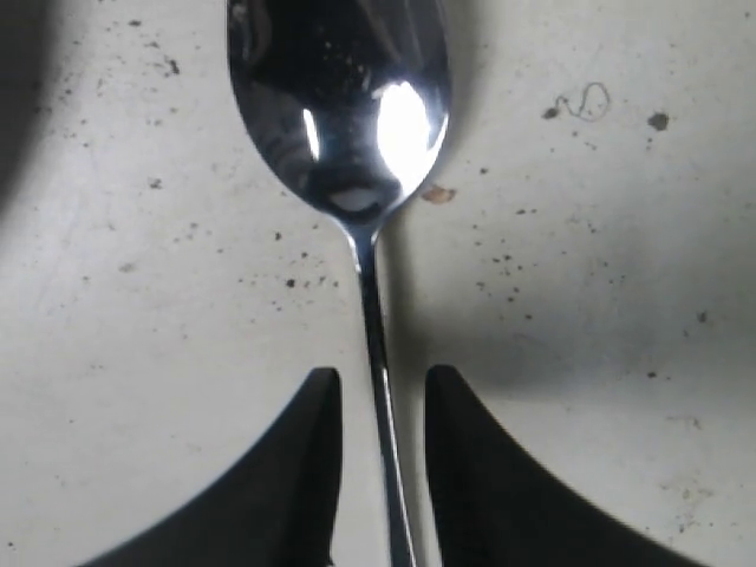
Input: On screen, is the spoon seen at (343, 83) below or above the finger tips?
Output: Above
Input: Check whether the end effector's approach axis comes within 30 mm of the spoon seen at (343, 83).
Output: No
